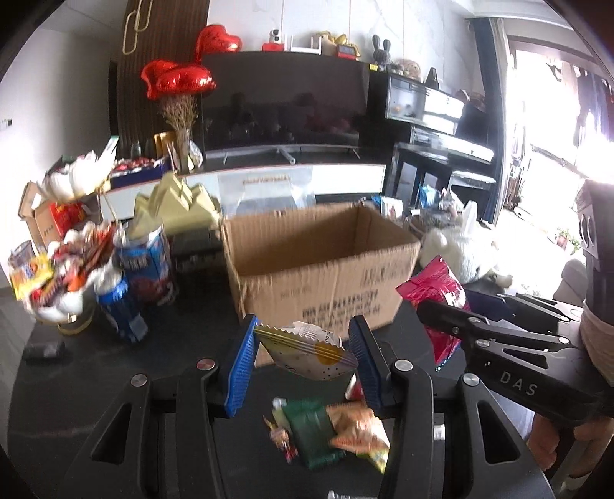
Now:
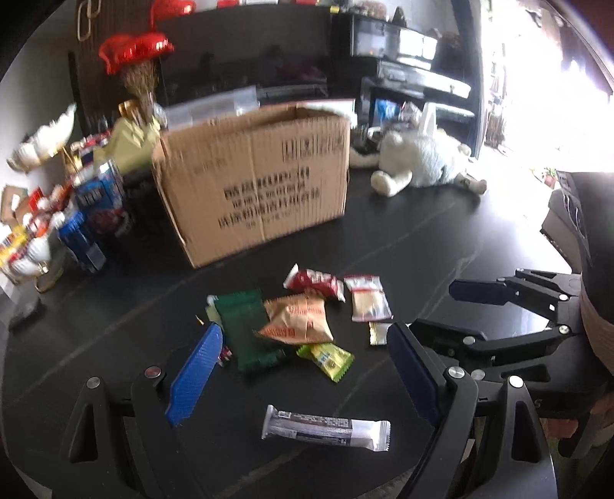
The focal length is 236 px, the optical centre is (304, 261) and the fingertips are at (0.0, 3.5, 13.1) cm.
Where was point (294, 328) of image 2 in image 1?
[361, 439]
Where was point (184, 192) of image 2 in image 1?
[265, 311]
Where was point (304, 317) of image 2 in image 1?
[370, 431]
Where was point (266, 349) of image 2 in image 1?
[330, 450]
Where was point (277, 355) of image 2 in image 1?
[339, 455]
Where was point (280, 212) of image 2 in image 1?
[344, 326]
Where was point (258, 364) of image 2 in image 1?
[325, 464]
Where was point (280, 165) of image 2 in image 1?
[356, 289]
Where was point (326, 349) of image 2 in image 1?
[380, 450]
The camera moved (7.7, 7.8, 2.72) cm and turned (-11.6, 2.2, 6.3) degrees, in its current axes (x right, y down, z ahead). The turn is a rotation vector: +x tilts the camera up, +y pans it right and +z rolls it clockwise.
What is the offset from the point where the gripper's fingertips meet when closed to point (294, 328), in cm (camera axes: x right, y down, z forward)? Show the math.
Match in image 1: (361, 439)
Lens distortion: too large to triangulate
Depth: about 19.3 cm
Right of the camera: about -0.8 cm
Down from the camera: about 5.7 cm
Offset = (right, down, depth) - fingertips = (-0.8, 5.7, 19.3) - (0.0, 3.5, 13.1) = (-0.8, 2.2, 6.2) cm
Between the fingers? no
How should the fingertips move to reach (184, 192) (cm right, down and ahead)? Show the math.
Match in image 1: (265, 311)
Lens distortion: too large to triangulate
Depth: about 21.0 cm
Right of the camera: about -12.2 cm
Down from the camera: about -7.0 cm
Offset = (right, down, depth) - fingertips = (-12.2, -7.0, 21.0) - (0.0, 3.5, 13.1) = (-12.2, -10.5, 7.9) cm
Between the fingers? no
